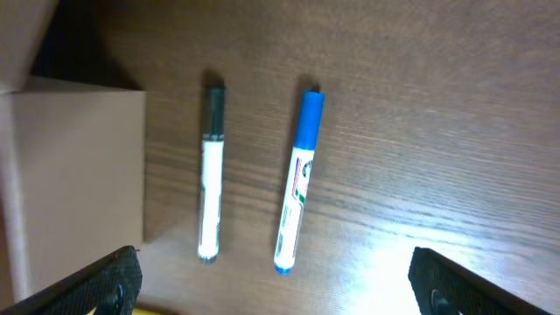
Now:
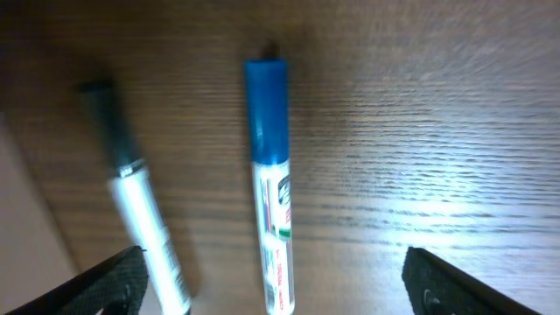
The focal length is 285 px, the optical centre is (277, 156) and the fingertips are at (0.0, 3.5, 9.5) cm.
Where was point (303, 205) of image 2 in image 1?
[315, 187]
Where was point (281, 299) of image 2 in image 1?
[287, 250]
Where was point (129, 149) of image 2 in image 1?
[220, 127]
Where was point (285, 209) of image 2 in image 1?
[306, 182]
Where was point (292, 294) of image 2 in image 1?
[295, 252]
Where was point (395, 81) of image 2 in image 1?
[381, 118]
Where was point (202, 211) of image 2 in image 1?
[248, 179]
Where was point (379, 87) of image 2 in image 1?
[372, 119]
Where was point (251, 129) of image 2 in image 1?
[297, 127]
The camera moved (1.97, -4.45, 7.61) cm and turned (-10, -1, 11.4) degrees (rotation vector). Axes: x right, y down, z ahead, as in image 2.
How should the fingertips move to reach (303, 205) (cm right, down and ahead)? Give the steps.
In image 1: (315, 187)
Lens distortion: small
Corrected for the turn = (315, 187) rotated by (10, 1, -11.4) degrees = (320, 129)
Shift in y = 129 - 205 = -76 px
Pixels from centre = 129 - 156 = -27 px
Depth = (focal length * move down - pixels from centre * move ahead) / shift = (285 * (-4.45) - (-27) * 7.61) / (-76) = (-1268.25 - (-205.47)) / (-76) = -1062.78 / (-76) = 14.0 cm
Right of the camera = (x - centre x) * depth / focal length = (303 - 277) * 14.0 / 285 = 1.3 cm
Down from the camera = (y - centre y) * depth / focal length = (205 - 156) * 14.0 / 285 = 2.4 cm
Offset = (right, down, depth) - fingertips = (1.3, 2.4, 14.0) - (0.0, 3.5, 9.5) = (1.3, -1.1, 4.5) cm
If I closed now, would that point be between the fingertips? no
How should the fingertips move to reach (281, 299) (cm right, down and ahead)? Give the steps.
In image 1: (287, 250)
Lens distortion: small
Corrected for the turn = (287, 250) rotated by (10, 1, -11.4) degrees = (304, 194)
Shift in y = 194 - 299 = -105 px
Pixels from centre = 194 - 156 = 38 px
Depth = (focal length * move down - pixels from centre * move ahead) / shift = (285 * (-4.45) - 38 * 7.61) / (-105) = (-1268.25 - 289.18) / (-105) = -1557.43 / (-105) = 14.8 cm
Right of the camera = (x - centre x) * depth / focal length = (281 - 277) * 14.8 / 285 = 0.2 cm
Down from the camera = (y - centre y) * depth / focal length = (299 - 156) * 14.8 / 285 = 7.4 cm
Offset = (right, down, depth) - fingertips = (0.2, 7.4, 14.8) - (0.0, 3.5, 9.5) = (0.2, 3.9, 5.3) cm
If I closed now, would that point be between the fingertips? no
